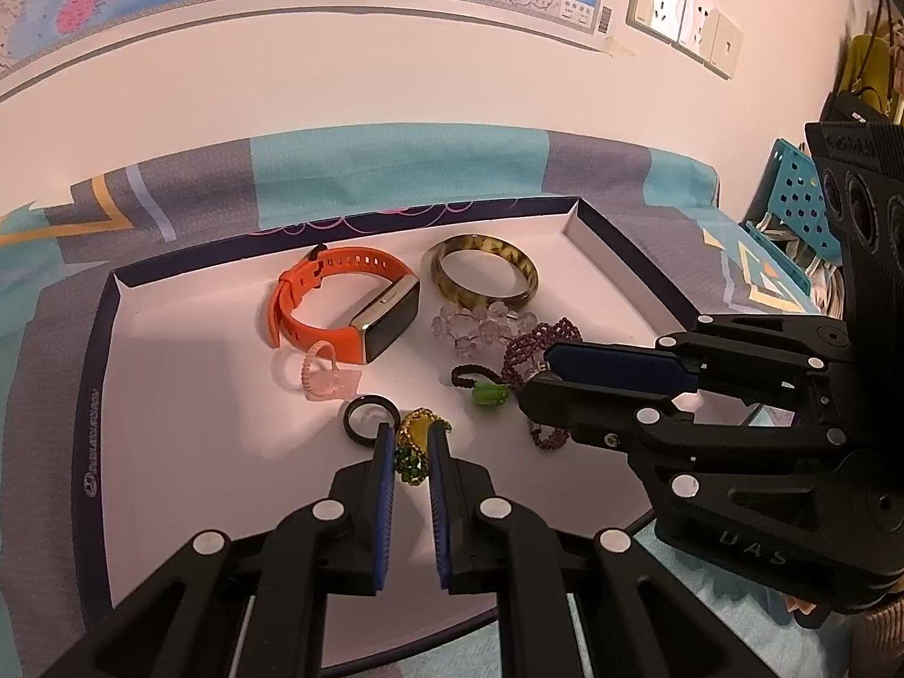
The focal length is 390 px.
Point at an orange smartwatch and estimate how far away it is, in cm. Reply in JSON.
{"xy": [381, 321], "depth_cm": 16.2}
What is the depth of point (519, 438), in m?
0.154
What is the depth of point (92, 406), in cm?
11.5
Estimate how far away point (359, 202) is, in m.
0.285
